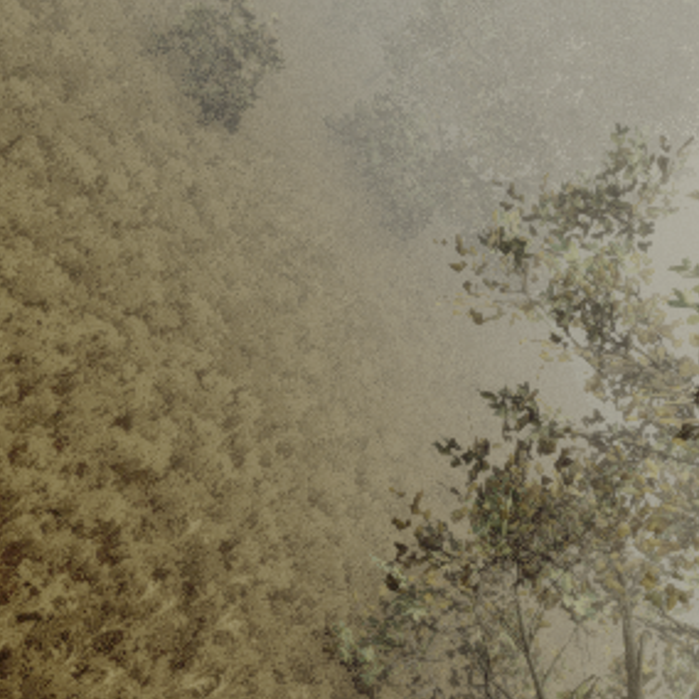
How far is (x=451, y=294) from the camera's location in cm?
3095

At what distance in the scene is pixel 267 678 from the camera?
1056 cm

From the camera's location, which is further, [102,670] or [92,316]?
[92,316]

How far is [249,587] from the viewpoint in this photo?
37.9 ft

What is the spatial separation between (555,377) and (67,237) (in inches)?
1268

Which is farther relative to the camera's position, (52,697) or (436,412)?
(436,412)

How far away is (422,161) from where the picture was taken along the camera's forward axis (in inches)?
1077

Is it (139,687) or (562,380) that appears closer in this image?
(139,687)

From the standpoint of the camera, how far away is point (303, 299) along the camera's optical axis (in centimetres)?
1920

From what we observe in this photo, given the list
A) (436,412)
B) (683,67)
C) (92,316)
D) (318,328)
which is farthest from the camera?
(683,67)

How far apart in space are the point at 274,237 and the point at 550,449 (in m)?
12.7

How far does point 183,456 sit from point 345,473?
4.43 meters

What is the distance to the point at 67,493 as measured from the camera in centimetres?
949

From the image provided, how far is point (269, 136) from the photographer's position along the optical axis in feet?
71.8

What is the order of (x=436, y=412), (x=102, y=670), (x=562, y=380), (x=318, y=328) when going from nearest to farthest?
(x=102, y=670) < (x=318, y=328) < (x=436, y=412) < (x=562, y=380)

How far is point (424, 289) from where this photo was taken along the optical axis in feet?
88.1

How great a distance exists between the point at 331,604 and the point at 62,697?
5218 millimetres

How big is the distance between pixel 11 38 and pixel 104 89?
179cm

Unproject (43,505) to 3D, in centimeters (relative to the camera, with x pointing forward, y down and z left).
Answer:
(940, 168, 330)

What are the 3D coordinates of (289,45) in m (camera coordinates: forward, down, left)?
(29.97, -11.68, 2.14)

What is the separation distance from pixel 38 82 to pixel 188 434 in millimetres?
6713

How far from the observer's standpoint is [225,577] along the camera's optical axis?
1109 centimetres

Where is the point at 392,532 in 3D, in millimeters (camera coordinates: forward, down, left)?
(15887, 3580, -956)
